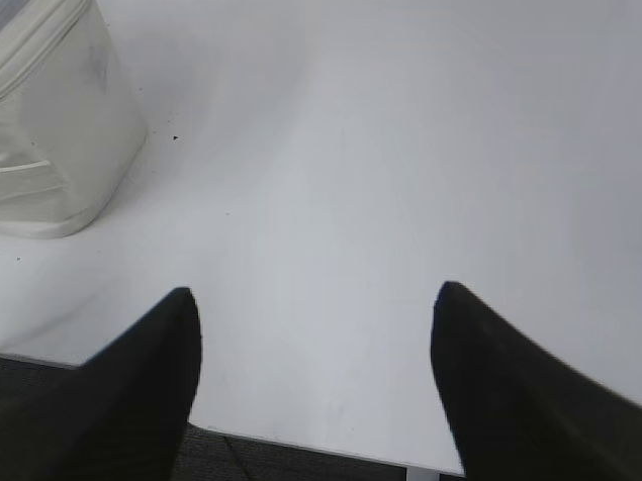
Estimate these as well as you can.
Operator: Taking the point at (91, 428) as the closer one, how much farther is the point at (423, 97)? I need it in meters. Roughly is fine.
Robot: Approximately 0.36 metres
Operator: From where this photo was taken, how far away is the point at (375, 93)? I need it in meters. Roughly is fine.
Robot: Approximately 0.43 metres
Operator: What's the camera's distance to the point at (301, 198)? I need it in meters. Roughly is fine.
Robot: Approximately 0.38 metres
